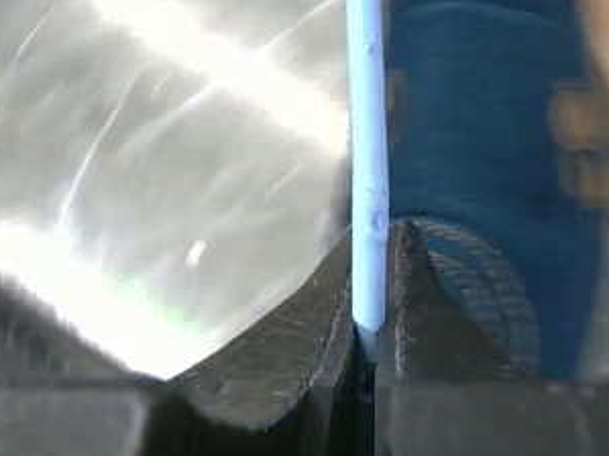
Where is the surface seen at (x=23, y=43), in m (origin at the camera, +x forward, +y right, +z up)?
(0.532, -0.180, 0.120)

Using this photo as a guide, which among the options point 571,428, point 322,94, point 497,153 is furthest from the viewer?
point 322,94

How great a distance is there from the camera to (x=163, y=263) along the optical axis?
49.5 cm

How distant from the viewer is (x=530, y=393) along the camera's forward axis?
3.4cm

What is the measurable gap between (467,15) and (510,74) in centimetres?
2.0

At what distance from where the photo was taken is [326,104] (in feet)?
1.597

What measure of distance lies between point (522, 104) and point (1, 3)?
44.2cm

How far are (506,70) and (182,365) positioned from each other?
332 millimetres

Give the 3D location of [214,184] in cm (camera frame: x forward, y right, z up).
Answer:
(49.5, -5.3, 2.7)

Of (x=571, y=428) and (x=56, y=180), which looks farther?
(x=56, y=180)

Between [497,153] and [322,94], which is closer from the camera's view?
[497,153]

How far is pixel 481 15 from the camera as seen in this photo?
0.668 feet

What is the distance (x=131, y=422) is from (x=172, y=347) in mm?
461

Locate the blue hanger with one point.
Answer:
(363, 62)

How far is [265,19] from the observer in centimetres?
50.1

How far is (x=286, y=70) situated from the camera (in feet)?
1.622

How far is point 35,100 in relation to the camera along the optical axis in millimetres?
525

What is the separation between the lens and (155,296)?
0.493m
